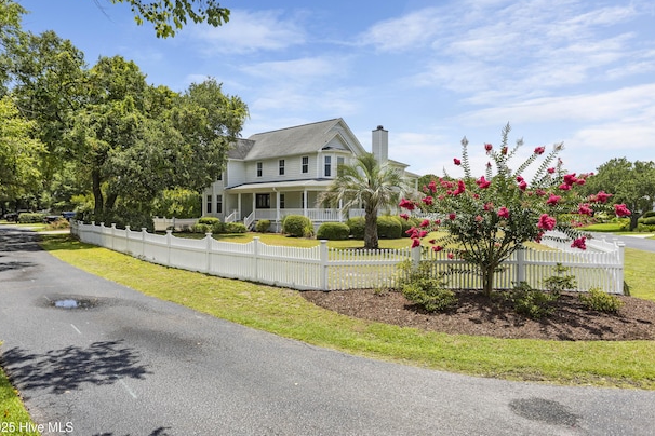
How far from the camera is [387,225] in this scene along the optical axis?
1087 inches

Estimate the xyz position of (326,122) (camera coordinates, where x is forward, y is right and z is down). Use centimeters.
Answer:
(3534, -5, -795)

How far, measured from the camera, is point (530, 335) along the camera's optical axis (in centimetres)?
800

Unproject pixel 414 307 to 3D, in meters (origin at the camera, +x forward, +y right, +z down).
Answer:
(9.65, 1.97, 2.02)

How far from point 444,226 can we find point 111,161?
2285cm

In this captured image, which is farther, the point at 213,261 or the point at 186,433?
the point at 213,261

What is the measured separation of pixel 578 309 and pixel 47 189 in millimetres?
75061

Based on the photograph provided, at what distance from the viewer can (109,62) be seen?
91.7ft

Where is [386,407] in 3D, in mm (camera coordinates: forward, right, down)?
(4965, 686, 2212)

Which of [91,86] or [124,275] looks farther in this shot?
[91,86]

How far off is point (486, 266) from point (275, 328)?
5.24 m

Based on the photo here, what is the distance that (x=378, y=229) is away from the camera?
27468 millimetres

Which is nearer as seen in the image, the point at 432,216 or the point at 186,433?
the point at 186,433

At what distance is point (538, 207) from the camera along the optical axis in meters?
9.22

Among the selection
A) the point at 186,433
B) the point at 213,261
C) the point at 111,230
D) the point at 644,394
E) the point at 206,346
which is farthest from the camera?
the point at 111,230

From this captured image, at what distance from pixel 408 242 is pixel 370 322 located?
17.3 metres

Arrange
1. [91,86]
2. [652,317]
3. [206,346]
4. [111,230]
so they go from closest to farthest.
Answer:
[206,346] → [652,317] → [111,230] → [91,86]

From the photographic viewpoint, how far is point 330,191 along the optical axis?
73.1ft

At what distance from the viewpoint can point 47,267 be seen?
16.0 meters

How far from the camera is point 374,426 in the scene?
177 inches

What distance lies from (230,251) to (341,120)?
75.0 feet

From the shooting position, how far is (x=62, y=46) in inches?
1003

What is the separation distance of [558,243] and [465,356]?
1606 centimetres
